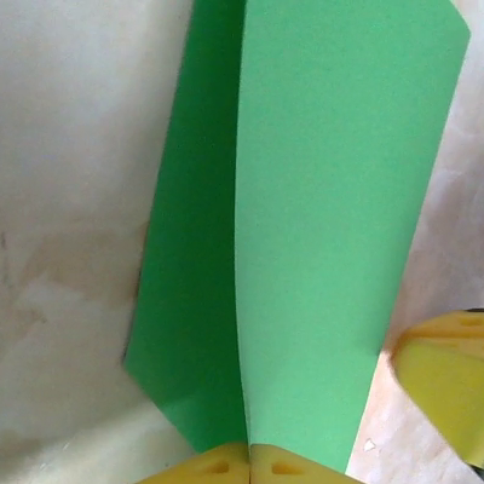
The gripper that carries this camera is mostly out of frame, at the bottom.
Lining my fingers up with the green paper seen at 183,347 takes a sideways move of 1.4 centimeters to the left.
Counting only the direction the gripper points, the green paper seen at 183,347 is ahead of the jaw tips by 1.5 centimeters.
